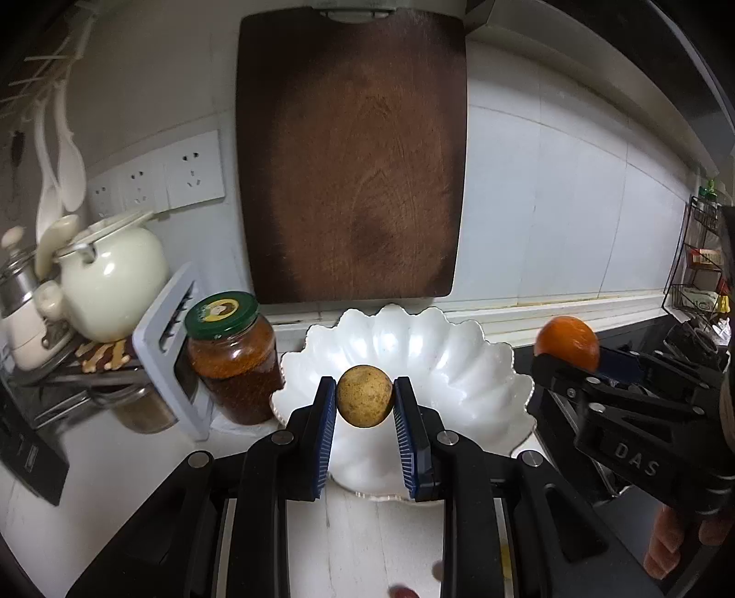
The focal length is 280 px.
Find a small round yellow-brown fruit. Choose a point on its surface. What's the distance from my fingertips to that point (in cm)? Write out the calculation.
Where the fingertips would meet: pixel (363, 386), depth ≈ 13.1 cm
Small round yellow-brown fruit: pixel (363, 387), depth ≈ 11.0 cm
Forward = object depth − fingertip depth = 11.0 − 13.1 = -2.1 cm
Right of the fingertips ≈ 0.0 cm
Down from the fingertips ≈ -0.5 cm
Total distance = √(forward² + right² + down²) = √((-2.1)² + 0.0² + (-0.5)²) = 2.2 cm
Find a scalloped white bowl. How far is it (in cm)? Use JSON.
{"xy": [463, 376], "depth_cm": 35.8}
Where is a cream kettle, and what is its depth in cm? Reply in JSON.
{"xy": [131, 283], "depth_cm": 22.5}
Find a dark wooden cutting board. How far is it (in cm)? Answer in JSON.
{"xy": [353, 117], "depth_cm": 25.5}
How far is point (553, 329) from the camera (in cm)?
14.2
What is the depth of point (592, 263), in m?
0.423
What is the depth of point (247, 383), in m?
0.268
